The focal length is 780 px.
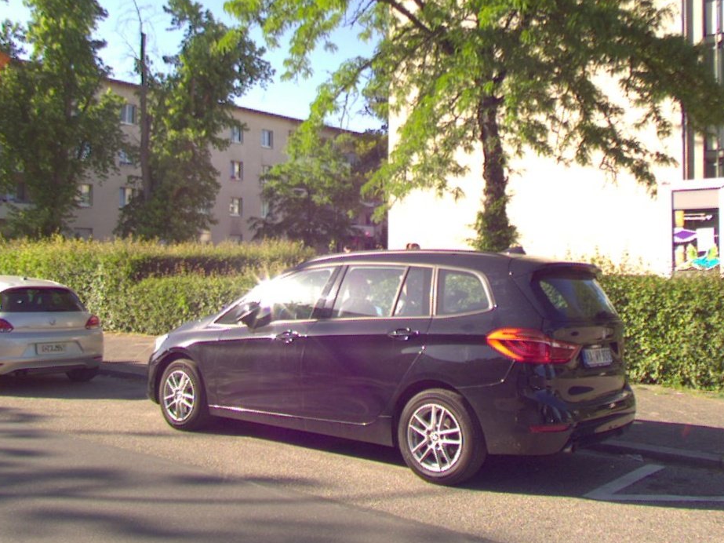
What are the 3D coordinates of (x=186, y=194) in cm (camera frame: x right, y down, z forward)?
(-847, -362, 3706)

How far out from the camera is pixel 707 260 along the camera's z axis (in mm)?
10623

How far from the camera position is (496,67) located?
1140 centimetres

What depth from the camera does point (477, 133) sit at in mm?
13301

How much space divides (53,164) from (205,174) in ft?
26.1

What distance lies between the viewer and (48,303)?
9.39 metres

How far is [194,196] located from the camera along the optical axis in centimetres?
3772

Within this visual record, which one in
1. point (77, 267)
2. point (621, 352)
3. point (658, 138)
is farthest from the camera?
point (658, 138)

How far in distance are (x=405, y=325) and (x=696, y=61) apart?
384 inches

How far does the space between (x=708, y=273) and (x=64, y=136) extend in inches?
1379

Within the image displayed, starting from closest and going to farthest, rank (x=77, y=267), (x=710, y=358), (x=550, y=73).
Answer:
(x=710, y=358)
(x=550, y=73)
(x=77, y=267)

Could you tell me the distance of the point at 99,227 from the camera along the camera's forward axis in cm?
4994

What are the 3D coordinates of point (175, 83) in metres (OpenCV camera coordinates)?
(-8.97, -8.75, 36.80)

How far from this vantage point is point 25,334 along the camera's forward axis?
359 inches

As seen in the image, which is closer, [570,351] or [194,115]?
[570,351]

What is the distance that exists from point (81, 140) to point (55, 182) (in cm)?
336

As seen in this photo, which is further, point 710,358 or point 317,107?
point 317,107

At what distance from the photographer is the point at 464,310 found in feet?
17.9

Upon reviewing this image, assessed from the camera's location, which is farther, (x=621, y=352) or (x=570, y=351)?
(x=621, y=352)

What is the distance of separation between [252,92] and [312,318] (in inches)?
1291

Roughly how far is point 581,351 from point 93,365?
6691mm

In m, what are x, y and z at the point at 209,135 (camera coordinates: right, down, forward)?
(-6.98, -6.03, 35.13)

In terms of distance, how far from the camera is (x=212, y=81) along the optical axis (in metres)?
34.9
